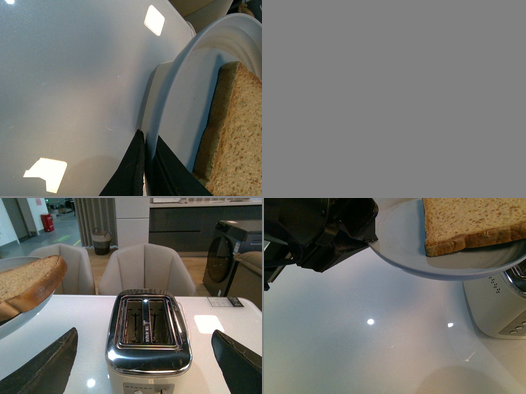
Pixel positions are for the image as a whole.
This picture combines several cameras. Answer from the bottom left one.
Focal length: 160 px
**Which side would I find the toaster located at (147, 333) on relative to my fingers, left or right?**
Right.

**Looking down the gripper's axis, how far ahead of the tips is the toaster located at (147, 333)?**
161 millimeters.

